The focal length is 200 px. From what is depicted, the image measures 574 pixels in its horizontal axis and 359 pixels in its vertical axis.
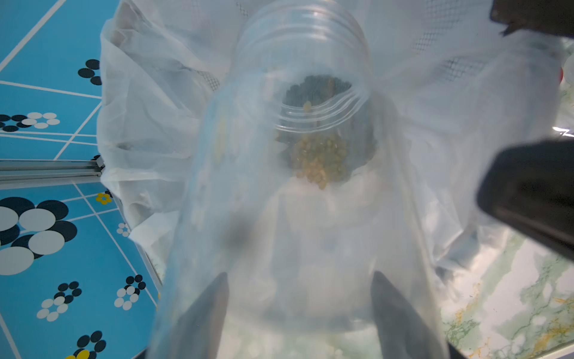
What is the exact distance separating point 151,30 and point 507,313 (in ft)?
1.796

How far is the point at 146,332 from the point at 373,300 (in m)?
0.567

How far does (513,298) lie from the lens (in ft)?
1.017

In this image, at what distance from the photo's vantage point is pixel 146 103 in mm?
135

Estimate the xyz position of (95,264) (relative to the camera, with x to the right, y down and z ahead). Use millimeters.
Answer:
(-420, 188, 419)

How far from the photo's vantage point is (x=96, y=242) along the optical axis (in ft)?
1.433

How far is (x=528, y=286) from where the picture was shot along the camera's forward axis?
12.03 inches

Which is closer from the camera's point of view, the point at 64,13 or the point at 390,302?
the point at 390,302

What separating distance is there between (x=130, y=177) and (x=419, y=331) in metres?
0.168

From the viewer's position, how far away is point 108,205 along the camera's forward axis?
48.8cm

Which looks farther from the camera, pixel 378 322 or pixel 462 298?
pixel 462 298

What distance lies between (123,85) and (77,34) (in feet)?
0.963

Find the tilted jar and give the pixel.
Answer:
[298, 232]

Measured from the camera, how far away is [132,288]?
44.9cm

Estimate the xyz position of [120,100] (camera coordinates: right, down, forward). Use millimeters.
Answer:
(-119, -43, 134)

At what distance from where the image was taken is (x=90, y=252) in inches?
16.59

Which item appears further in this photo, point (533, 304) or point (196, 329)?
point (533, 304)

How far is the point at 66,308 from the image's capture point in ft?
1.173
